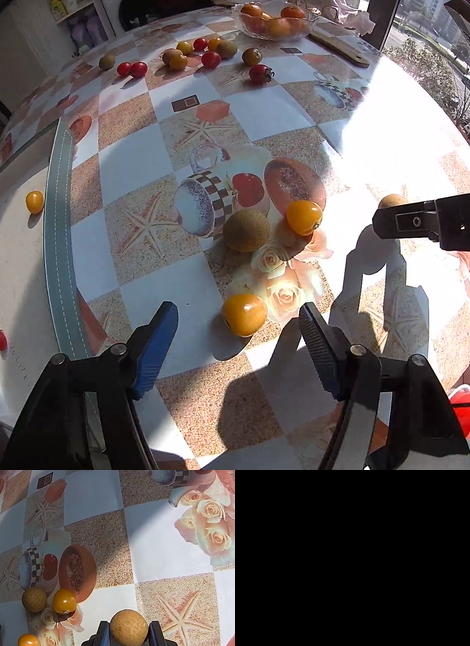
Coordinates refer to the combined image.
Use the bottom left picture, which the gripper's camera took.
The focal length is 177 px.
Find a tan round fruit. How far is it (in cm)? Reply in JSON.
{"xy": [128, 628], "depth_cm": 10.6}
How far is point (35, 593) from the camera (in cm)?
14.5
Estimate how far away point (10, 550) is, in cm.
18.5
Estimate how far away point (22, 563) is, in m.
0.176
